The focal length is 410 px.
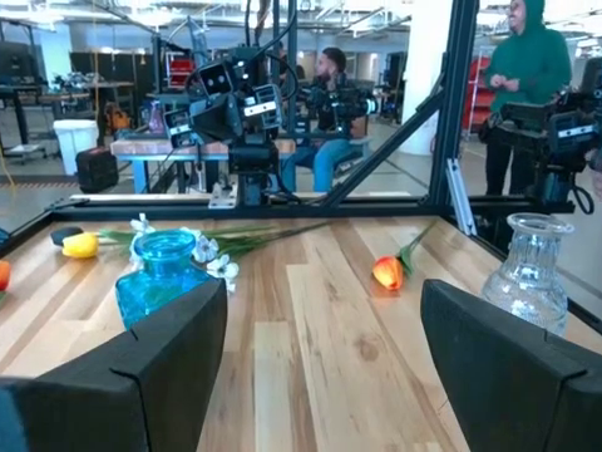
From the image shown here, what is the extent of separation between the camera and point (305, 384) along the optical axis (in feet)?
1.15

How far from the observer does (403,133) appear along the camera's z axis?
0.74 m

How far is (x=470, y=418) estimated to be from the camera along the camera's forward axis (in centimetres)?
8.5

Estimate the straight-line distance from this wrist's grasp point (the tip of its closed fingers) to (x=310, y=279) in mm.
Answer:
435

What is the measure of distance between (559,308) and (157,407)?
366mm

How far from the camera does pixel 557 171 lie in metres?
0.82

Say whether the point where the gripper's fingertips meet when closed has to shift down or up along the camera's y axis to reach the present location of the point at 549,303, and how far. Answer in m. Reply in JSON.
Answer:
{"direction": "down", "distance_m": 0.044}

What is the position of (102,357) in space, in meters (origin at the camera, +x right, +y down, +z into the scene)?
(-0.032, 0.021, 0.064)

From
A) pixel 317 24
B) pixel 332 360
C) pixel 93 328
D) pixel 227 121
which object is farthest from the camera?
pixel 317 24

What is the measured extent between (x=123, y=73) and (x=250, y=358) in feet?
15.20

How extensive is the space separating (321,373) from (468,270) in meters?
0.31

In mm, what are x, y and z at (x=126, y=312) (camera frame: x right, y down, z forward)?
(-138, 68, 317)

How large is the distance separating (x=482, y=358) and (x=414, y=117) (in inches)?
28.16

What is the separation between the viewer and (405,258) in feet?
1.95

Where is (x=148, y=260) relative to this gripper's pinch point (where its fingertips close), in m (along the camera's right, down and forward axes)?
(-0.121, 0.006, 0.189)

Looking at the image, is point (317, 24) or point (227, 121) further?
point (317, 24)

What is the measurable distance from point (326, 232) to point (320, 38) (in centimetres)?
389.9

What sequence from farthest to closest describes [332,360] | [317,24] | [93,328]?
[317,24] > [93,328] > [332,360]

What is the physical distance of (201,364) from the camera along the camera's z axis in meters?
0.08

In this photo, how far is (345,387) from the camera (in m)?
0.35

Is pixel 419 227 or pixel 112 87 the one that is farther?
pixel 112 87

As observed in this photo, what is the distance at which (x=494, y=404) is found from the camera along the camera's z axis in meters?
0.08

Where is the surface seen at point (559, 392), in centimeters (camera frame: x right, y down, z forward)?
(3.9, 2.5, 6.1)

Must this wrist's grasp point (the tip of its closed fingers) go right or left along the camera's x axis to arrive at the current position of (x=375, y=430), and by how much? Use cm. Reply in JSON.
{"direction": "right", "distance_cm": 4.9}

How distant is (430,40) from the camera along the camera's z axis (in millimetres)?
3815

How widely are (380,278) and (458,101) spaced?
0.40 metres

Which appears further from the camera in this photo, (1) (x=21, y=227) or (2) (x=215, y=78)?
(1) (x=21, y=227)
